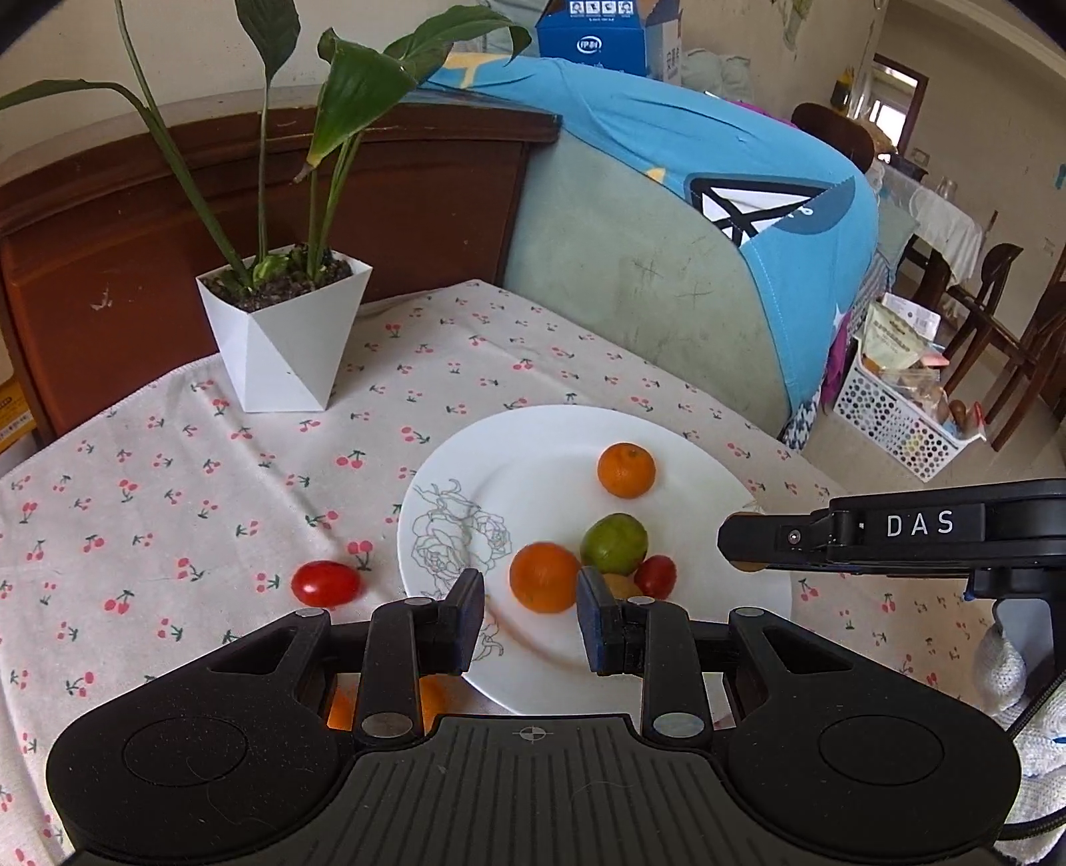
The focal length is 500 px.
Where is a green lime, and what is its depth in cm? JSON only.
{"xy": [613, 543], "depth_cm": 22.0}
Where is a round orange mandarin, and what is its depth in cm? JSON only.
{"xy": [544, 576], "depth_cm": 20.7}
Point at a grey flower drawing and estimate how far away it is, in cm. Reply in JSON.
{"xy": [453, 537], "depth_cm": 22.8}
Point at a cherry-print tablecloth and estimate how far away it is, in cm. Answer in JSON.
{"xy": [200, 466], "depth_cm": 23.7}
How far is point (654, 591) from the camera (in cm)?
21.9
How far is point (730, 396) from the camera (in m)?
0.411
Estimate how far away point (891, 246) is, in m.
1.307
